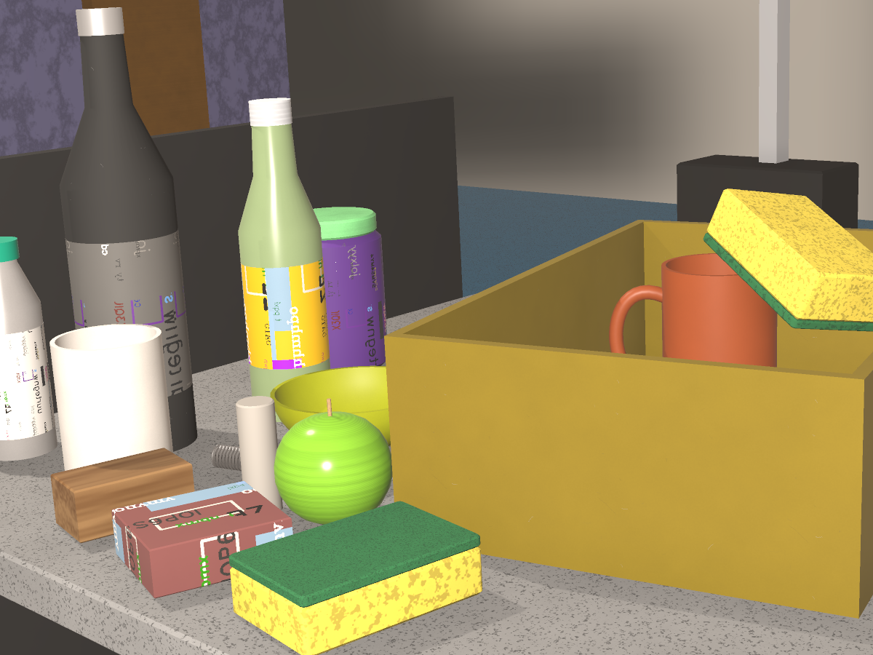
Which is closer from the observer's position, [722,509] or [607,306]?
[722,509]

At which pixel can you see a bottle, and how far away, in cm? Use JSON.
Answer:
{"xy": [281, 259], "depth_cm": 101.4}

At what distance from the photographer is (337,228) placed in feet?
3.677

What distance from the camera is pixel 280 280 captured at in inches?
40.05

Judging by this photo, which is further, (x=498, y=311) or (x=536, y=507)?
(x=498, y=311)

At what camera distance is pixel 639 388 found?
0.717 metres

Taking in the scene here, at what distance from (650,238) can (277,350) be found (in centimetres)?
29.9

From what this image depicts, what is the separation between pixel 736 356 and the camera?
94.9cm

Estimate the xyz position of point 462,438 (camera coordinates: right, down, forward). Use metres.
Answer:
(0.014, 0.060, 0.776)

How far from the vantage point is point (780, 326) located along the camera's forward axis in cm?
106.1

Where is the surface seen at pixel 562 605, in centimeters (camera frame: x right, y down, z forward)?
(6.4, 14.0, 71.8)

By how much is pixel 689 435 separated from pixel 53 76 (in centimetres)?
463.7

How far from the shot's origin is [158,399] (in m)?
0.901

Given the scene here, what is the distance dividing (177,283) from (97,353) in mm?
121

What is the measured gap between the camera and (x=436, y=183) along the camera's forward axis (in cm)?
168.6

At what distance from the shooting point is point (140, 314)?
958 mm

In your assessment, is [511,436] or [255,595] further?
[511,436]

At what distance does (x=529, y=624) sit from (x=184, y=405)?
1.244 feet
